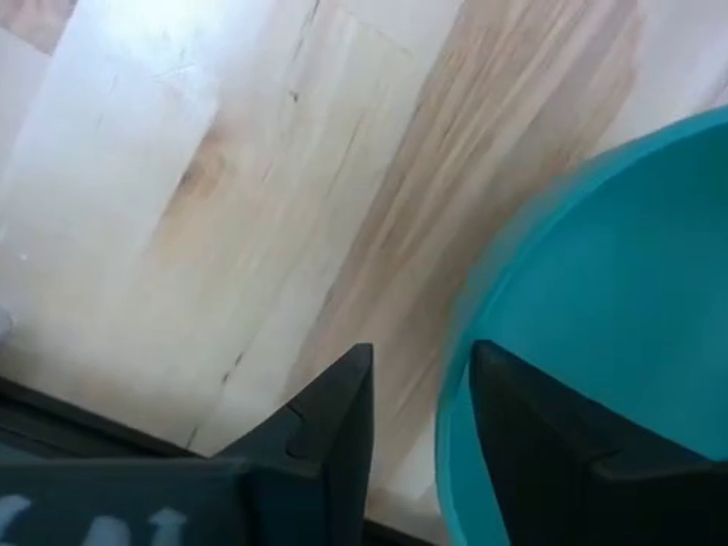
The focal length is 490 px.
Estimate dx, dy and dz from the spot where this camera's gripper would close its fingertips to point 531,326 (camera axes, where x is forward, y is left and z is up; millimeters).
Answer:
(36, -38, 4)

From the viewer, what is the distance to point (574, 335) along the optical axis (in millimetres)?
150

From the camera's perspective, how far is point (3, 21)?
0.132m

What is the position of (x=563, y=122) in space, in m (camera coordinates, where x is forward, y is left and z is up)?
(0.163, -0.067, 0.051)

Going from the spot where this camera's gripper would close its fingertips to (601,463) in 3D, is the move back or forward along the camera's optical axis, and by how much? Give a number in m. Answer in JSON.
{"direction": "back", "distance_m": 0.053}

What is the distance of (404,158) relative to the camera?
158 mm

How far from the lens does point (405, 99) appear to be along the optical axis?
15.3 centimetres

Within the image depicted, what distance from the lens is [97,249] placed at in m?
0.151

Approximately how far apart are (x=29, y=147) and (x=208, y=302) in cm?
6.7

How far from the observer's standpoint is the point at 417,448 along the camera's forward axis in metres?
0.190

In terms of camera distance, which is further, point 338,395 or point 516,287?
point 516,287

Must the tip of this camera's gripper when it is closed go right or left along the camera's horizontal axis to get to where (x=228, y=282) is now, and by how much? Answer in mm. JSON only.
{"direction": "left", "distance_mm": 57}

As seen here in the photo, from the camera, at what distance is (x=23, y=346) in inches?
6.12

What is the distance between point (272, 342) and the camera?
168mm

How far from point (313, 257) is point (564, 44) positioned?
106 millimetres

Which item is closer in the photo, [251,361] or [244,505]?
[244,505]

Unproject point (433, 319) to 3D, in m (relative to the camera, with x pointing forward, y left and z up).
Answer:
(0.176, -0.025, -0.017)

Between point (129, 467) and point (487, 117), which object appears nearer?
point (129, 467)

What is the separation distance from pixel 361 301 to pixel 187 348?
6.0 centimetres

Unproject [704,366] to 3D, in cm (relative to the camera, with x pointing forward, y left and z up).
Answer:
(15.5, -11.1, -3.0)

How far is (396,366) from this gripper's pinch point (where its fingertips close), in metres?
0.071

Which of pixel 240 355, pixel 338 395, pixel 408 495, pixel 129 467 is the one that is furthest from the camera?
pixel 408 495

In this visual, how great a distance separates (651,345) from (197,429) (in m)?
0.156

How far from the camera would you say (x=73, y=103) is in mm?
139

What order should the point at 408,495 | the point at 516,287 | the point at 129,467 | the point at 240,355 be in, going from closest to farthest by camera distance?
1. the point at 129,467
2. the point at 516,287
3. the point at 240,355
4. the point at 408,495

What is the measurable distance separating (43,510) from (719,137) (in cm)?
13.8

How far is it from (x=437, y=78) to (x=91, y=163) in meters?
0.107
